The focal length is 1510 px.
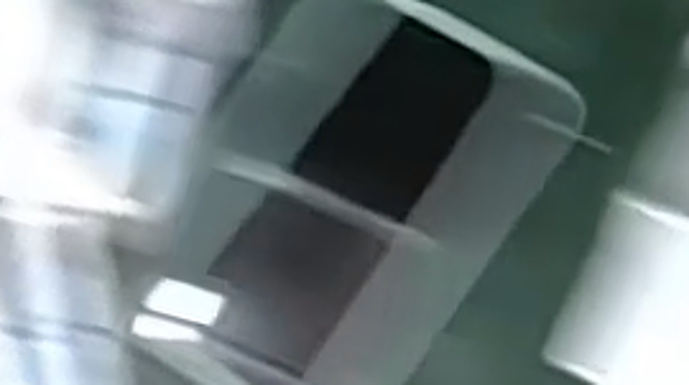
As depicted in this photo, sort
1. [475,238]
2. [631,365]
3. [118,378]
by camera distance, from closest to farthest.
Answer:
[631,365] → [118,378] → [475,238]

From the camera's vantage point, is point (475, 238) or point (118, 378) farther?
point (475, 238)

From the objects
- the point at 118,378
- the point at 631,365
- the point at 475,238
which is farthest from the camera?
the point at 475,238

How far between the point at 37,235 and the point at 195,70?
0.240 ft

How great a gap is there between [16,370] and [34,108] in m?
0.081

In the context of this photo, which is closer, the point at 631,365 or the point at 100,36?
the point at 631,365

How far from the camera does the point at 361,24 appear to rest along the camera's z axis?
50.6 centimetres

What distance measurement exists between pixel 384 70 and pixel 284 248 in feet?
0.239

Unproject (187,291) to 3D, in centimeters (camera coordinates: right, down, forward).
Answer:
(-4.7, 3.0, 45.4)

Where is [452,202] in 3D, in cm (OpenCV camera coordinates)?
(3.4, 0.3, 48.3)

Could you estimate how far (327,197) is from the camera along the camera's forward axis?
48.2cm

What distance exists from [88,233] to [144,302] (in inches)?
1.05

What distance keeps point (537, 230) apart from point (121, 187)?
0.131 metres

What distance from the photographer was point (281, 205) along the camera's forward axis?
1.569ft

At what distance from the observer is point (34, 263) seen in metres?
0.439

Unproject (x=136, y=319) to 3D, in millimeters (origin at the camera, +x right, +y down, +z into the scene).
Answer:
(-61, 37, 440)

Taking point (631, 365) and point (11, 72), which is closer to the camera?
point (631, 365)

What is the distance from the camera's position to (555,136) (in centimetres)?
49.0

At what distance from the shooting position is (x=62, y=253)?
44.3cm

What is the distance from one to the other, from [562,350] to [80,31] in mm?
181

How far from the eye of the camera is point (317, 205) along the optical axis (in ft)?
1.576

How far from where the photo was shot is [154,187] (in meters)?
0.459

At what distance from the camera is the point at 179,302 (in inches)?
17.79
